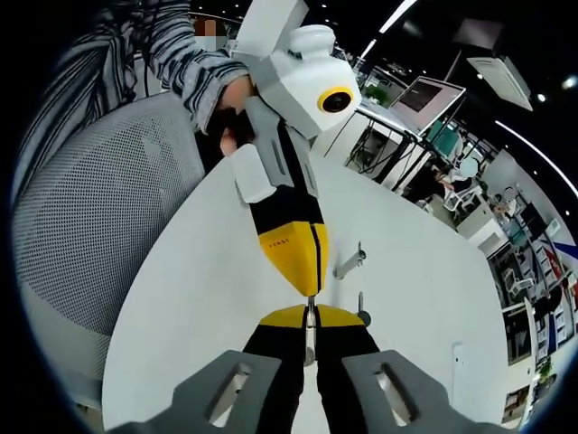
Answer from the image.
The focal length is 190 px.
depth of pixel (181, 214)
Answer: 237 millimetres.
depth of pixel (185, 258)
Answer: 203 millimetres.
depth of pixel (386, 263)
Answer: 325 millimetres.
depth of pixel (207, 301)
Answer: 184 millimetres.
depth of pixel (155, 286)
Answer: 165 millimetres.
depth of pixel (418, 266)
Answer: 357 millimetres.
